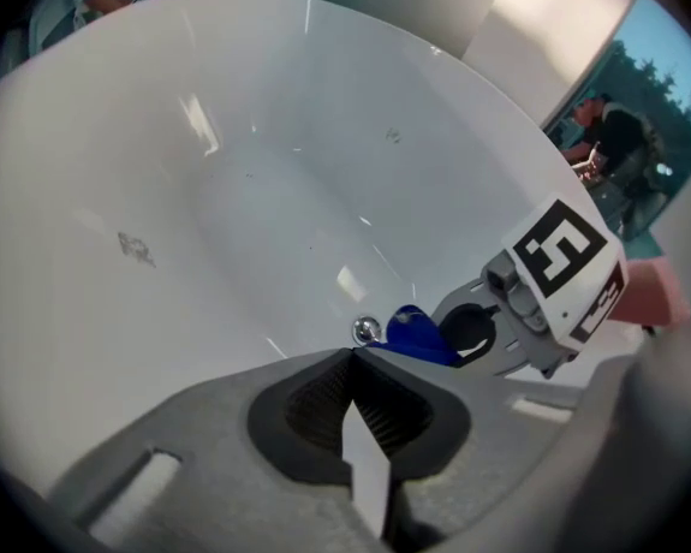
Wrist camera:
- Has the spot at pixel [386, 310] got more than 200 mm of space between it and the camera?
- Yes.
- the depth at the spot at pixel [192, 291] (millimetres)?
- Approx. 347 mm.
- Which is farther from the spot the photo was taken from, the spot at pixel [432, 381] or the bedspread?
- Not in this picture.
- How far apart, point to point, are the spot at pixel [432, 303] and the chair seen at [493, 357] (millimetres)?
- Not in frame.
